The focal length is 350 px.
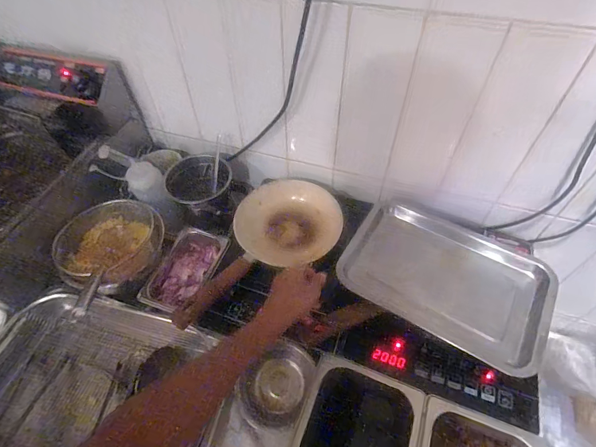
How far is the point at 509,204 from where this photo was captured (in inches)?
25.81

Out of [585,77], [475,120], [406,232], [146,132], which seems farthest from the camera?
[146,132]

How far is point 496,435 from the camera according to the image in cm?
50.3

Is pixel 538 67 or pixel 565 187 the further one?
pixel 565 187

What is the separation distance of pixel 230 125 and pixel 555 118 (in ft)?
1.796

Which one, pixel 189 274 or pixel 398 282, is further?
pixel 189 274

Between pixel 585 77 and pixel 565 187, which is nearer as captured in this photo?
pixel 585 77

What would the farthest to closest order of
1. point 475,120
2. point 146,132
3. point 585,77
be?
point 146,132 > point 475,120 > point 585,77

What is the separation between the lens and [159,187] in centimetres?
72.8

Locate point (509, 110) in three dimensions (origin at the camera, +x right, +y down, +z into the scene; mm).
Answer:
(312, -168, 534)

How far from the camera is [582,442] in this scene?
756mm

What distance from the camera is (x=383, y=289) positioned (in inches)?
23.77

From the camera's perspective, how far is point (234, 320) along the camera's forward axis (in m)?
0.604

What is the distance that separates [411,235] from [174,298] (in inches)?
18.09

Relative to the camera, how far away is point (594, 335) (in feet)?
2.877

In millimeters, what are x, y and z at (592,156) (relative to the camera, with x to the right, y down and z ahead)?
(443, -101, 546)

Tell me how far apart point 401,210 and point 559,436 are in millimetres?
623

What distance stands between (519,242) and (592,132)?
9.80 inches

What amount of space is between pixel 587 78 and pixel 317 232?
1.488ft

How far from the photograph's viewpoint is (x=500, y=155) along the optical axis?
589 millimetres

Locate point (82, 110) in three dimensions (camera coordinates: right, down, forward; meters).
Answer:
(-0.447, -0.234, 0.716)

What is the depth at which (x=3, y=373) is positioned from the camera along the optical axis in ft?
1.866

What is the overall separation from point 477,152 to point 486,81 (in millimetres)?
127
